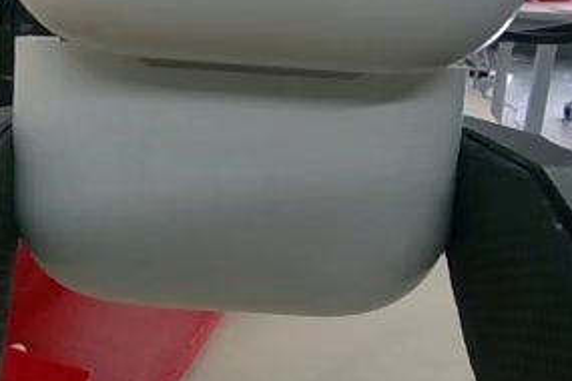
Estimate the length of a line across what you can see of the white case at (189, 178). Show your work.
Real span ≈ 4.8 cm
Edge pixels: (16, 167), (451, 197)
Span in the image = √((451 − 16)² + (197 − 167)²) = 436 px
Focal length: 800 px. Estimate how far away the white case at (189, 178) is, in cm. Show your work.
Depth = focal length × real span / span in the image = 800 × 4.8 / 436 = 8.8 cm
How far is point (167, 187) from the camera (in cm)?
8.5
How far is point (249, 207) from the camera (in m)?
0.084
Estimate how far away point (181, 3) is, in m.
0.075
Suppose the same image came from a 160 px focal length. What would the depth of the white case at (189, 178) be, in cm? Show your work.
Depth = focal length × real span / span in the image = 160 × 4.8 / 436 = 1.8 cm
